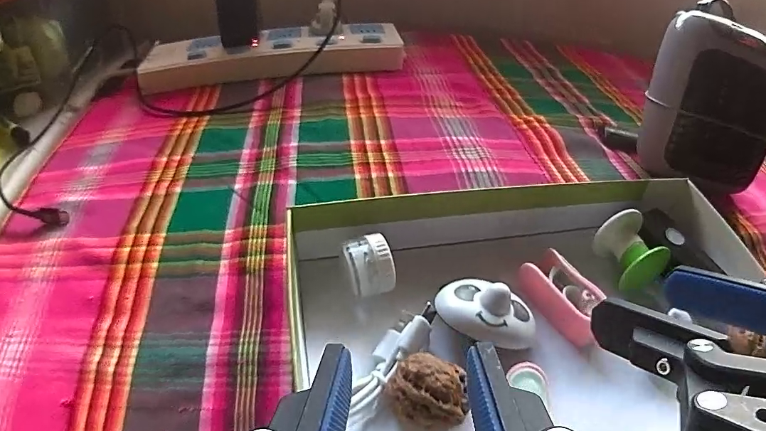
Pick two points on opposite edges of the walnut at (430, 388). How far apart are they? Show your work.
Physical size ≈ 2.4 cm
Edges: (415, 423), (444, 360)
Apparent size = sqrt((444 - 415)^2 + (423 - 360)^2) = 69 px
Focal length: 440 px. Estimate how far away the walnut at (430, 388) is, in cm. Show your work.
Distance from the camera = focal length * physical size / apparent size = 440 * 2.4 / 69 = 15.3 cm
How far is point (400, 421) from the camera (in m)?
0.157
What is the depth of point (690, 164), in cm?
27.0
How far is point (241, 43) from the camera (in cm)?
35.6
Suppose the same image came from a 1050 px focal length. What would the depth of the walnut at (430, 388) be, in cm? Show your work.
Distance from the camera = focal length * physical size / apparent size = 1050 * 2.4 / 69 = 36.5 cm
